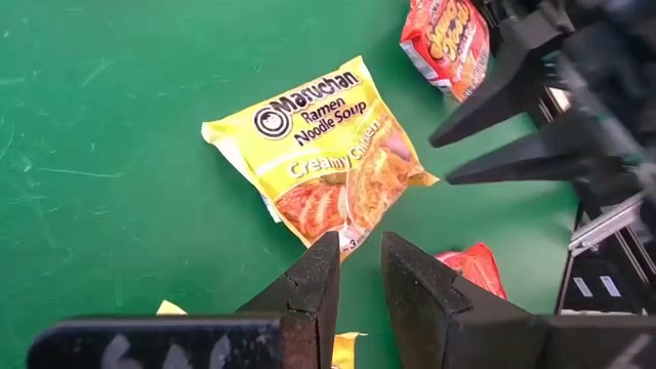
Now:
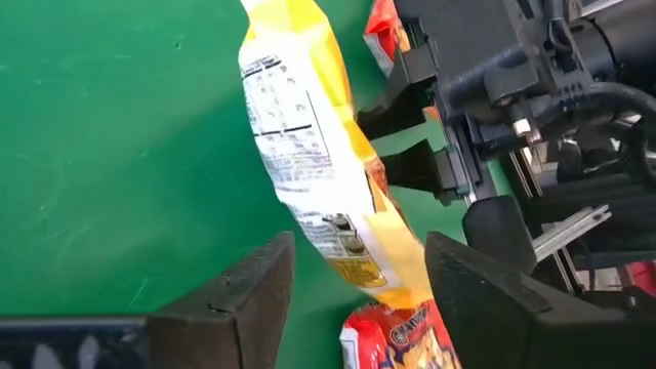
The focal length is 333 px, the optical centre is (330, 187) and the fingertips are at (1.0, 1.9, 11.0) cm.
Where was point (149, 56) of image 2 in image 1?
[239, 78]
